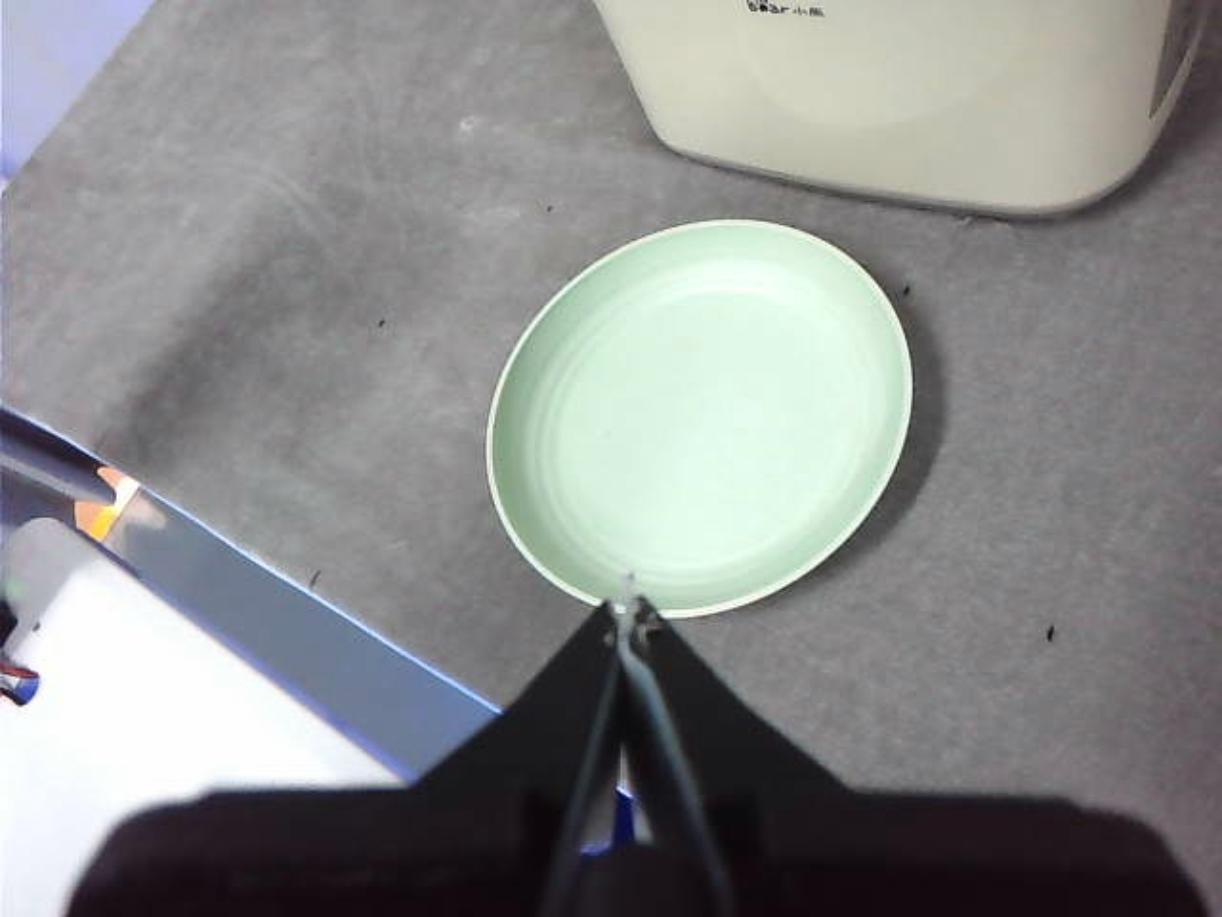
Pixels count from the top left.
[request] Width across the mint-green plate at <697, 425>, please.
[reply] Maybe 7.6 inches.
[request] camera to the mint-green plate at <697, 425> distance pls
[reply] Roughly 15.7 inches.
